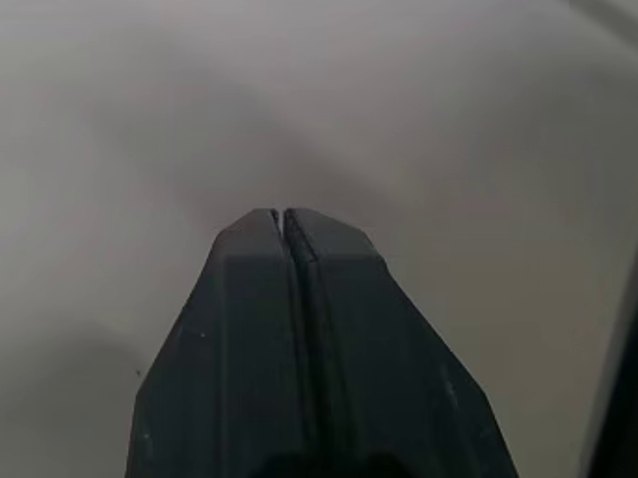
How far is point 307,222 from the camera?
8.5 cm

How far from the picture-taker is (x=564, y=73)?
19.9 cm

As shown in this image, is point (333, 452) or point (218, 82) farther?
point (218, 82)

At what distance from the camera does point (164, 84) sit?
0.158 metres

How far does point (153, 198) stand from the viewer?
0.140 meters

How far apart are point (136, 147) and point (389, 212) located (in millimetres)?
53

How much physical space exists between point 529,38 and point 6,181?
0.143 meters

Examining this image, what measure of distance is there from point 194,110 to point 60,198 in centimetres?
3.8

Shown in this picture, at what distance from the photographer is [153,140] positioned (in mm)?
148

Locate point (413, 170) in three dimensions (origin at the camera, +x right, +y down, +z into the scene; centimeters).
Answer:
(2.0, -1.5, 16.5)

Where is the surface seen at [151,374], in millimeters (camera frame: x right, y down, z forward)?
(-15, 12, 66)

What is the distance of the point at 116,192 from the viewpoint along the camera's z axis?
0.138 m

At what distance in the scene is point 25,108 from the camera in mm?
142

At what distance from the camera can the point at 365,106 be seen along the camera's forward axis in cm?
17.3

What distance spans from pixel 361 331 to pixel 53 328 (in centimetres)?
6.7

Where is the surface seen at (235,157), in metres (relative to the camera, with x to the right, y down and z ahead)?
(-0.018, -0.017, 0.152)

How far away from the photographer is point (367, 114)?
0.172 meters

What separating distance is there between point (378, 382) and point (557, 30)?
0.562 ft
